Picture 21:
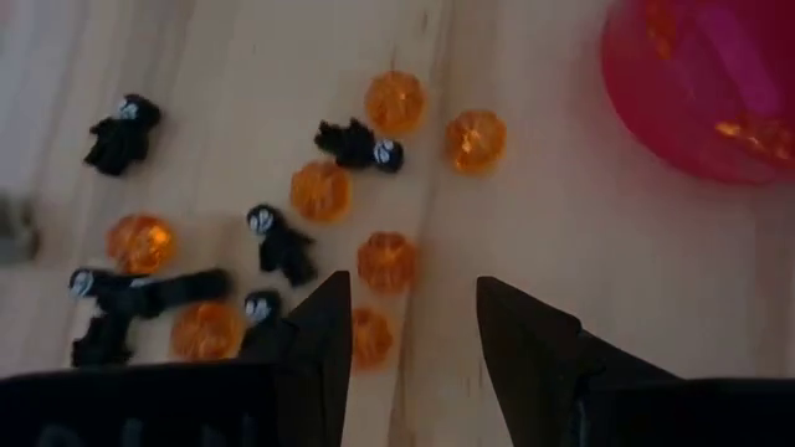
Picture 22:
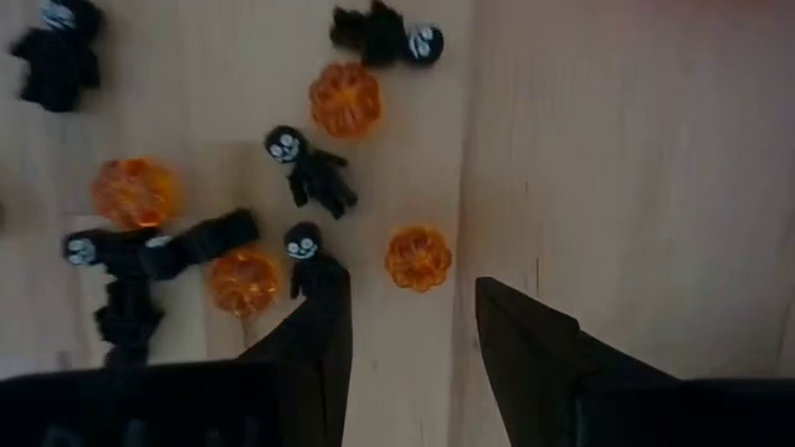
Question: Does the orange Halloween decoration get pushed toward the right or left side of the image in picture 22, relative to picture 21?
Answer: right

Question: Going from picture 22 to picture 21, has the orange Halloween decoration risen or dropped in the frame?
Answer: dropped

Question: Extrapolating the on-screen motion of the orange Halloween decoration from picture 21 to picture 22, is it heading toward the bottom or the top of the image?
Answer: the top

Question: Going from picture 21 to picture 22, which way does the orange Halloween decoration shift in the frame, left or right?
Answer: right

